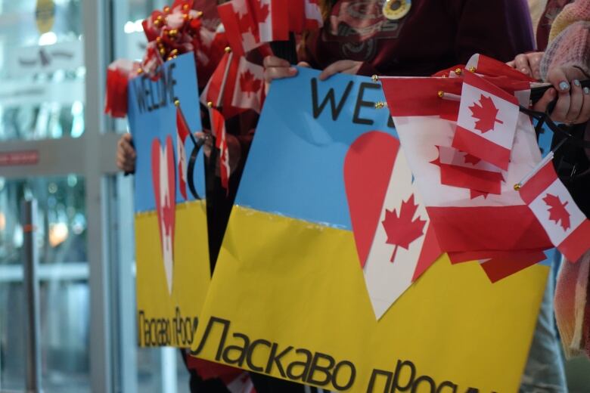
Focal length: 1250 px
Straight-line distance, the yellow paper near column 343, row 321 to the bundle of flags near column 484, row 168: 0.56 m.
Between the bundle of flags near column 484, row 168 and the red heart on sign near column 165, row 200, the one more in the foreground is the bundle of flags.
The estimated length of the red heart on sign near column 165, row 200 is 0.38 m.
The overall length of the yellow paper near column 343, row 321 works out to 0.65 m.
